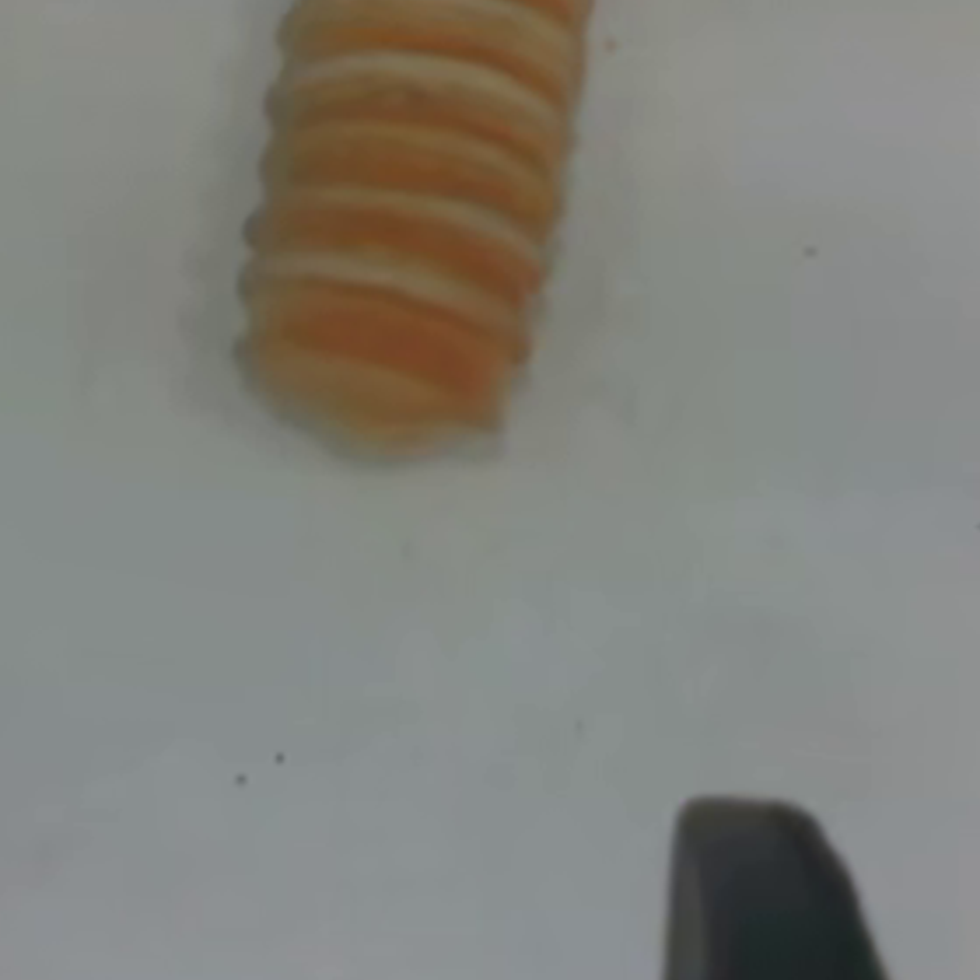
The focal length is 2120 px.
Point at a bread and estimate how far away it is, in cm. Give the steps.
Location: (418, 120)
Endpoints: (267, 100), (571, 150)
Span in the image = sqrt((571 - 267)**2 + (150 - 100)**2) = 308 px
Real span ~ 6.3 cm
Depth = focal length * real span / span in the image = 2120 * 6.3 / 308 = 43.4 cm
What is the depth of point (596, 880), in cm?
40.7
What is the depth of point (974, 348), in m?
0.444
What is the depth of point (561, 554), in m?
0.431
